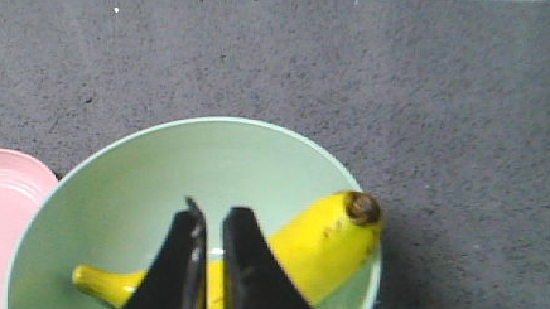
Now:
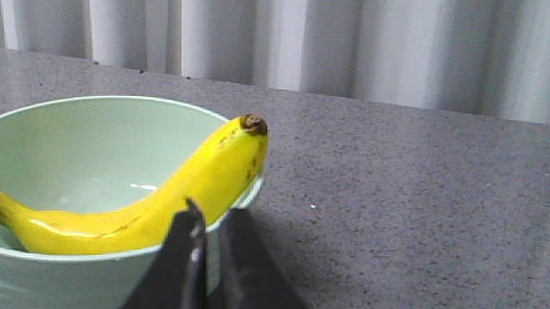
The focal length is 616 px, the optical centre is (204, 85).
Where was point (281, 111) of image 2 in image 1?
[371, 35]
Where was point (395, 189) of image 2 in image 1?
[521, 145]
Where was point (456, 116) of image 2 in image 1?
out of view
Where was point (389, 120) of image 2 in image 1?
[501, 29]
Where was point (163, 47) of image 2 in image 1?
out of view
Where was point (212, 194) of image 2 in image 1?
[318, 283]
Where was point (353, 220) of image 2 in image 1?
[477, 202]
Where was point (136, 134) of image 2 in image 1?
[215, 158]
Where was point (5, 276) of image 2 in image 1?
out of view
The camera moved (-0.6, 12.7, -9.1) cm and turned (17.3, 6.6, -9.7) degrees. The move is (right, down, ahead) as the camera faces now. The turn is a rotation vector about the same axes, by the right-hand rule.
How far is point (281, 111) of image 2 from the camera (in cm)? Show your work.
Same point in image 1: (371, 35)
Lens distortion: small
Corrected for the turn = (371, 35) rotated by (-17.3, -6.6, 9.7) degrees = (290, 245)
Shift in y = 245 - 111 = 134 px
Pixels from centre = 245 - 85 = 160 px
Depth = (focal length · move down - pixels from centre · move ahead) / shift = (616 · 12.7 - 160 · (-9.1)) / 134 = (7823.2 - (-1456)) / 134 = 9279.2 / 134 = 69.2 cm
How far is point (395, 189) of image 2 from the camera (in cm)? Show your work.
Same point in image 1: (521, 145)
Lens distortion: small
Corrected for the turn = (521, 145) rotated by (-17.3, -6.6, 9.7) degrees = (429, 386)
Shift in y = 386 - 189 = 197 px
Pixels from centre = 386 - 85 = 301 px
Depth = (focal length · move down - pixels from centre · move ahead) / shift = (616 · 12.7 - 301 · (-9.1)) / 197 = (7823.2 - (-2739.1)) / 197 = 10562.3 / 197 = 53.6 cm
